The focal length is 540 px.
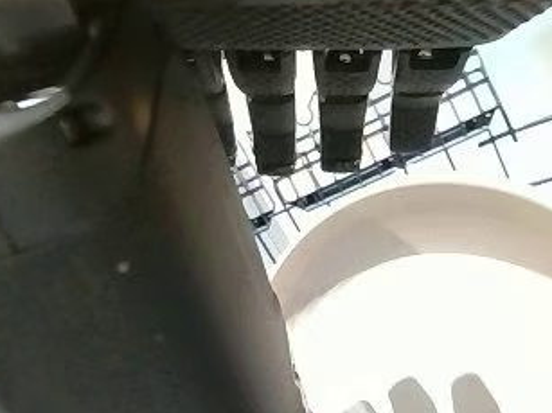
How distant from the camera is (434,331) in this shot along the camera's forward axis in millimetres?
261

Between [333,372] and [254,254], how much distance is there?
8.20 inches

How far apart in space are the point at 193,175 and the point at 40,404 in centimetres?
3.4

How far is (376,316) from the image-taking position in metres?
0.274

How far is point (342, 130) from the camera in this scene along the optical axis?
0.159m

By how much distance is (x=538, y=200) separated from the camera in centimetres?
23.1

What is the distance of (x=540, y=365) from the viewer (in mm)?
237

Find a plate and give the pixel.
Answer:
[509, 372]

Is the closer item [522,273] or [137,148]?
[137,148]

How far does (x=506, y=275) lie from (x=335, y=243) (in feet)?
0.273

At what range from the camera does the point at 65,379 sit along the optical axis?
64 mm

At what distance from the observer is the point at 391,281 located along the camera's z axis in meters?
0.275

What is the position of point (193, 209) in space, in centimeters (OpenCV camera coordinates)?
(-1.0, 0.0, 6.3)

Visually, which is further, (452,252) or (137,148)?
(452,252)

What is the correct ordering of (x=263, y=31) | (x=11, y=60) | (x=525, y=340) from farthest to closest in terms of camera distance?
(x=525, y=340) > (x=263, y=31) > (x=11, y=60)

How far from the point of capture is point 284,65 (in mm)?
128

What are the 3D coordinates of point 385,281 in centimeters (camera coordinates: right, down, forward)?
(5.6, 3.8, 27.6)

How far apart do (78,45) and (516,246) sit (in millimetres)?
237
